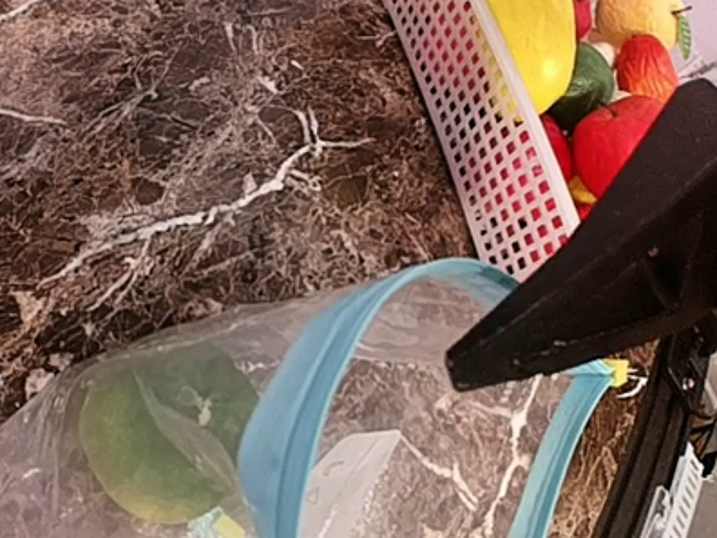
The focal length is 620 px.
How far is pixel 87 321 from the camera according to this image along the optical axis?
25.9 cm

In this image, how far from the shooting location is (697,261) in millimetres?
126

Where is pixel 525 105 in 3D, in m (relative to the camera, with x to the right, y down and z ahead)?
(0.092, -0.088, 0.324)

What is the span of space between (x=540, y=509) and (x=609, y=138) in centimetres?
26.6

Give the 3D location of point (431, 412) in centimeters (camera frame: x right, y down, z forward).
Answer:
(4.3, 8.1, 34.9)

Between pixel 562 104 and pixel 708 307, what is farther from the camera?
pixel 562 104

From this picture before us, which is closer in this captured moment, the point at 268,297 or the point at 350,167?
the point at 268,297

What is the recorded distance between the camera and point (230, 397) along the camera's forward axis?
0.697 ft

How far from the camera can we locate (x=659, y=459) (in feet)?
1.574

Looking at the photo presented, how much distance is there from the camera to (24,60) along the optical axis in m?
0.279

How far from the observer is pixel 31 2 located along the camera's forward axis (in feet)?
0.956

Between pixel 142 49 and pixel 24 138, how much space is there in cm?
9.2

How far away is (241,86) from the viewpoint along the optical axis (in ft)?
1.163

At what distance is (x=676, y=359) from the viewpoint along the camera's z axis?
0.530 meters

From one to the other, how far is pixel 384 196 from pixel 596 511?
10.78 inches

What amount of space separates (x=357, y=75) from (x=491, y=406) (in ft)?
0.777

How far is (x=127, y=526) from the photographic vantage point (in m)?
0.228

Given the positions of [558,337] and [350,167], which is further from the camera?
[350,167]

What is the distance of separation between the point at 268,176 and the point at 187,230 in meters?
0.063

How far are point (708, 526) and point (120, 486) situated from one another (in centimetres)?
54.3

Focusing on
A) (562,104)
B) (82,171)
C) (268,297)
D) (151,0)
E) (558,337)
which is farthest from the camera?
(562,104)

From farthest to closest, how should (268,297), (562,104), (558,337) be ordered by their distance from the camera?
(562,104) → (268,297) → (558,337)

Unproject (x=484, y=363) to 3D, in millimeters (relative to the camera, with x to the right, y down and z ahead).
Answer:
(26, 19, 125)
